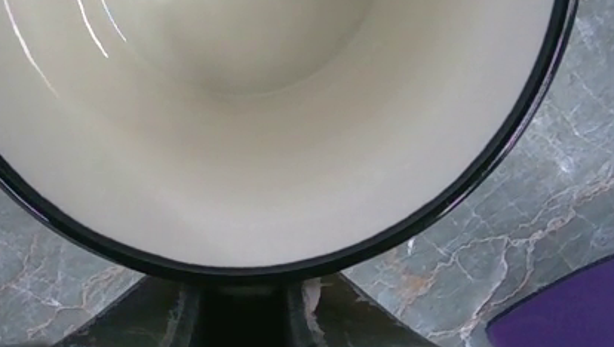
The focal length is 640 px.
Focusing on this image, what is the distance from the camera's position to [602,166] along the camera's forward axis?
0.714ft

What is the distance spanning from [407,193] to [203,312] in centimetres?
3.4

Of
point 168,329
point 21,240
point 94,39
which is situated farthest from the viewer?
point 21,240

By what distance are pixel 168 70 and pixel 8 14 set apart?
1.22 inches

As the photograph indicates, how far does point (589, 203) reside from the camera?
222 mm

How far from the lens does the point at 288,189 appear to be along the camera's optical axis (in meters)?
0.099

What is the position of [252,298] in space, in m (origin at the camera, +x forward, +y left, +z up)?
(0.098, 0.008, -0.019)

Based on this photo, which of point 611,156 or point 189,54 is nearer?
point 189,54

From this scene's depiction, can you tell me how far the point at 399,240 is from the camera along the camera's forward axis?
0.305 feet

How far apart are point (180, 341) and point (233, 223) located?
0.070 ft

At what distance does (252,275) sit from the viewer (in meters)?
0.092

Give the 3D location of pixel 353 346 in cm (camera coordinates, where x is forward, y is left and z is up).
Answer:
(8.0, -0.5, -2.1)

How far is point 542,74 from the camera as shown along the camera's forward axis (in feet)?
0.289

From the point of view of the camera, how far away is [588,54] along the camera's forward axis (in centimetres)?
20.4

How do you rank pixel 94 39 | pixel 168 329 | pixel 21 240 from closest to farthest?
pixel 168 329
pixel 94 39
pixel 21 240

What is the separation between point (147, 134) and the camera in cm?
10.4

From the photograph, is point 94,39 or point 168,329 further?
point 94,39

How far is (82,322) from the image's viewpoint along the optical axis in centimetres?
22.6

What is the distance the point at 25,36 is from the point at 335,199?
54 millimetres

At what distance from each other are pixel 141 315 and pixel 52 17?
5.1 centimetres

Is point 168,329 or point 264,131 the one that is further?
point 264,131

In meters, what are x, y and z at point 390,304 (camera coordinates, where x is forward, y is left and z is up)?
(0.231, -0.029, -0.046)
